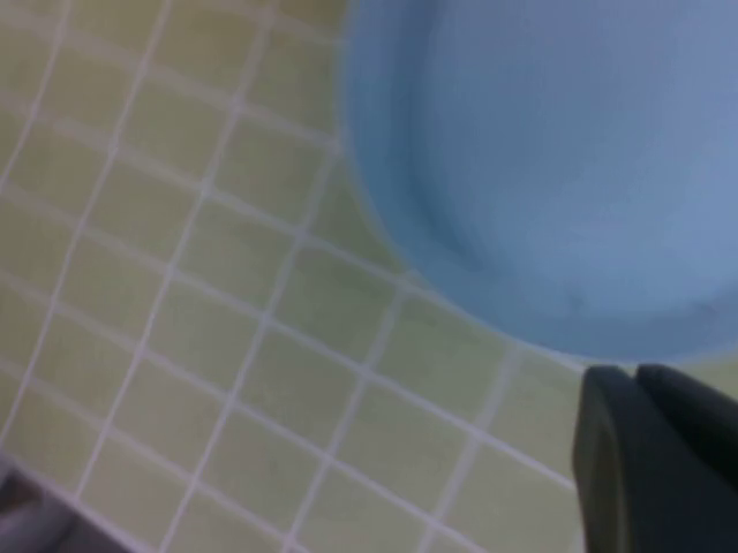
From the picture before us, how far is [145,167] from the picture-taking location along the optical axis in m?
0.31

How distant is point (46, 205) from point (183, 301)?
0.08 m

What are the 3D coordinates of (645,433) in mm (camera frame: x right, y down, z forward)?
(37, 19, 91)

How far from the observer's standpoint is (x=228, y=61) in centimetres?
29.5

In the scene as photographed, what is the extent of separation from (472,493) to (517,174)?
0.12 meters

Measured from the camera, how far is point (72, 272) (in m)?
0.32

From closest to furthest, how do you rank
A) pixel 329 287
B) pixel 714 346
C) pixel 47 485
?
1. pixel 714 346
2. pixel 329 287
3. pixel 47 485

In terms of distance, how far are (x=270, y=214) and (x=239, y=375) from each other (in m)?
0.07

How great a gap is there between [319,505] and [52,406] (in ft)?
0.44

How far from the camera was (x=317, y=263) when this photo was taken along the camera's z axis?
0.28m

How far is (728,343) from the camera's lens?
0.790 ft

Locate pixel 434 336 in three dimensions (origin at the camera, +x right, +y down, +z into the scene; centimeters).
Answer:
(2.9, 2.1, 27.2)

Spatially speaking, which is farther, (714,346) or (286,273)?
(286,273)

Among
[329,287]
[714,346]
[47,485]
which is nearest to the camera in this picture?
[714,346]

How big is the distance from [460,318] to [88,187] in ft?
0.58

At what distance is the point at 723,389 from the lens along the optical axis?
0.24 metres

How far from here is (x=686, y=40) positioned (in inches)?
9.87

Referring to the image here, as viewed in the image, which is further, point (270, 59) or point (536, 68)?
point (270, 59)

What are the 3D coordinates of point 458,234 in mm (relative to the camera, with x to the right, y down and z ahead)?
(38, -19, 268)

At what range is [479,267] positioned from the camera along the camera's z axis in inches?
10.52

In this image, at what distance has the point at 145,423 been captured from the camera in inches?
12.21

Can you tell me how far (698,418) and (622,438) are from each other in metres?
0.01
